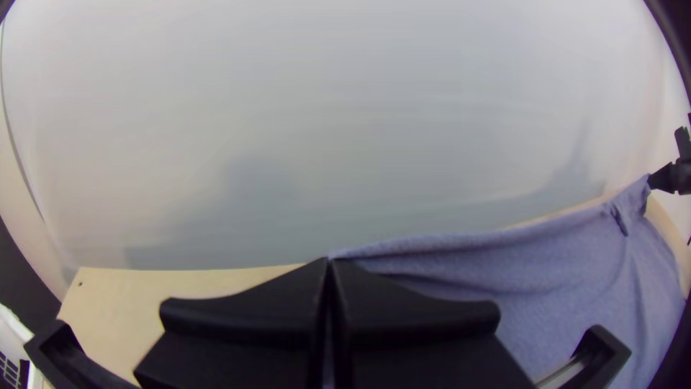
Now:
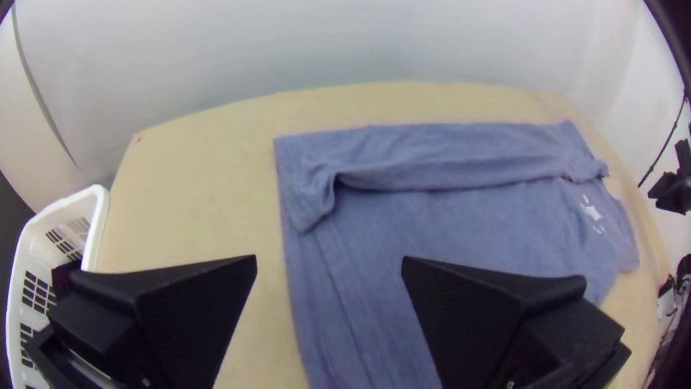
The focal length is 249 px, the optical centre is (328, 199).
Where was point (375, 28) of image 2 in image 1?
[456, 115]
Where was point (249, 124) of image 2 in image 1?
hidden
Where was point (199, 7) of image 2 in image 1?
[160, 69]
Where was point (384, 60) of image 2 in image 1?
[464, 167]
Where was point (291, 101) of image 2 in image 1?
hidden
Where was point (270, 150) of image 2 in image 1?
out of view
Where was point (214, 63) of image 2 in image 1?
[190, 168]
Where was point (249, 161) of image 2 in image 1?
out of view
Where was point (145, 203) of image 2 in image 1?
out of view
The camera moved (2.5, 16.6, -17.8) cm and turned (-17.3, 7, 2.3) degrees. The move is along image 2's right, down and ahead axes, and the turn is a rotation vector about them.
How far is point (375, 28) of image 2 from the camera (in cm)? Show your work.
Same point in image 1: (456, 115)
Lens distortion: too large to triangulate
Depth ≈ 42.0 cm
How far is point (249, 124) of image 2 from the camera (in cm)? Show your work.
Same point in image 1: hidden, so can't triangulate
Depth ≈ 32.8 cm
